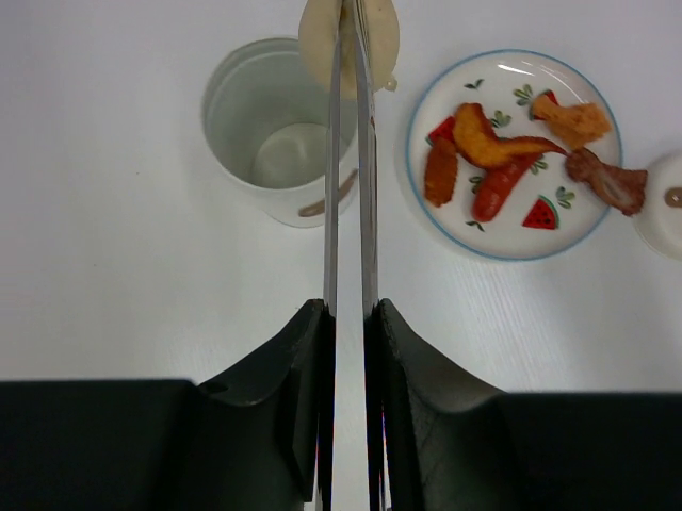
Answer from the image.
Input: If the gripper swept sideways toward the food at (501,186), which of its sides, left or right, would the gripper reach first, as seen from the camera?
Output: left
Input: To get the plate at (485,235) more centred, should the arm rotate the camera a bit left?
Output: no
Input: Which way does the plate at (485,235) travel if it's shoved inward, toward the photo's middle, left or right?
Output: left
